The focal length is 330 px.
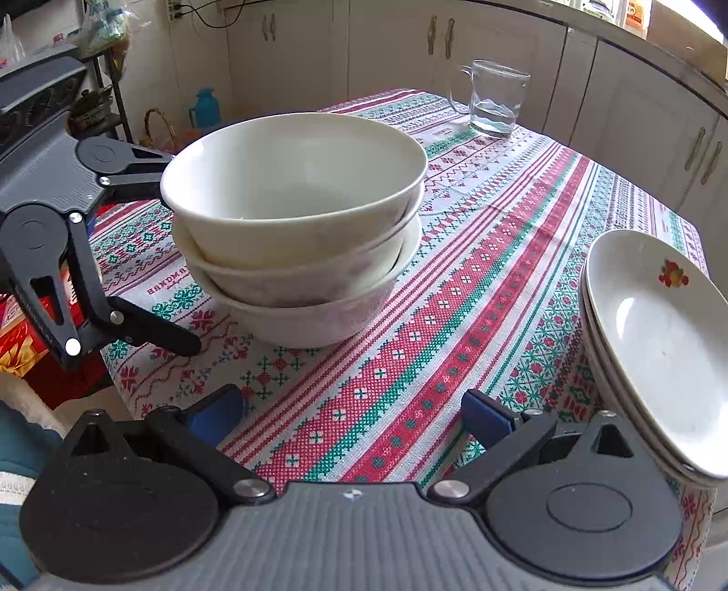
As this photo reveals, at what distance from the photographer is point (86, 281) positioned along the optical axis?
119 millimetres

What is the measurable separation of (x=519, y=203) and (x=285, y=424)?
0.270 metres

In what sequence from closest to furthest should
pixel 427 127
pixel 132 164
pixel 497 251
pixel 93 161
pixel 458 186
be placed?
pixel 93 161 → pixel 132 164 → pixel 497 251 → pixel 458 186 → pixel 427 127

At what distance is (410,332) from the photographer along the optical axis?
0.596ft

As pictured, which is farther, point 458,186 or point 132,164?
point 458,186

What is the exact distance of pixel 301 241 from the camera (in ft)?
0.332

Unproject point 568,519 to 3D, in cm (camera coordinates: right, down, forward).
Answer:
(3.5, 3.3, 3.9)

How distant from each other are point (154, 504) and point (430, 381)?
13.9 centimetres

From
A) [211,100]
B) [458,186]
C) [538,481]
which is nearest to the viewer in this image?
[538,481]

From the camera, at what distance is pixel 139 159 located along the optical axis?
179 millimetres

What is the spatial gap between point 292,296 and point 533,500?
0.099 m

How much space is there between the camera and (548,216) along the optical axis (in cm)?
26.4

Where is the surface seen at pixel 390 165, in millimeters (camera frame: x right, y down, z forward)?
(18, -72, 155)

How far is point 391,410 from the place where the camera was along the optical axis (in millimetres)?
153

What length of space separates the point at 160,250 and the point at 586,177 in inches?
18.77

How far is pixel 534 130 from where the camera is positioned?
2.580ft

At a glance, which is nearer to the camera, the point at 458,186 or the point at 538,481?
the point at 538,481

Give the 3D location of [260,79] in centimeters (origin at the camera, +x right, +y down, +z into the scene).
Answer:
(-45.2, -114.4, 133.4)

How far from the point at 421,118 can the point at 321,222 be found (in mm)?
407

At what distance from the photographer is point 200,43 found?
115.9cm

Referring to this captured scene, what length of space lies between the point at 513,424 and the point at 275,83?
5.551ft

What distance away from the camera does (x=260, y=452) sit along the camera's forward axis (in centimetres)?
13.8
